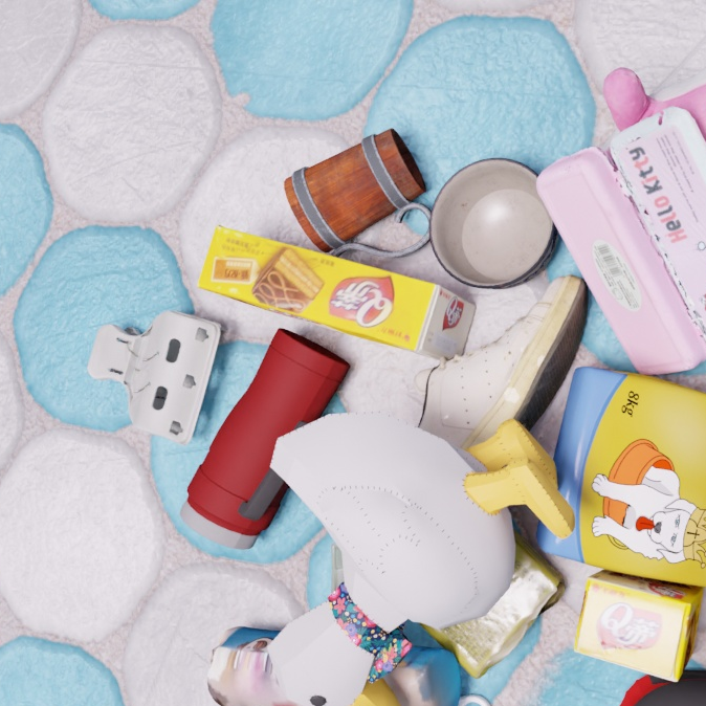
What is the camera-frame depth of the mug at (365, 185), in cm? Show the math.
Edges: (303, 231), (421, 174)
Physical size across the view ≈ 12.3 cm
Size in pixels = √((421 - 303)² + (231 - 174)²) = 131 px
Focal length ≈ 960 px
Depth = focal length · physical size / size in pixels = 960 · 12.3 / 131 = 90.1 cm
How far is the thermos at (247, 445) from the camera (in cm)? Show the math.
Edges: (311, 341), (211, 541)
Physical size across the view ≈ 20.9 cm
Size in pixels = √((311 - 211)² + (541 - 341)²) = 224 px
Depth = focal length · physical size / size in pixels = 960 · 20.9 / 224 = 89.6 cm
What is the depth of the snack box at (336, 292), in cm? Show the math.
Edges: (206, 257), (469, 331)
Physical size across the view ≈ 25.1 cm
Size in pixels = √((469 - 206)² + (331 - 257)²) = 273 px
Depth = focal length · physical size / size in pixels = 960 · 25.1 / 273 = 88.3 cm
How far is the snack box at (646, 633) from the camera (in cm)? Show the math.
Edges: (580, 615), (695, 636)
Physical size across the view ≈ 9.4 cm
Size in pixels = √((695 - 580)² + (636 - 615)²) = 117 px
Depth = focal length · physical size / size in pixels = 960 · 9.4 / 117 = 77.1 cm
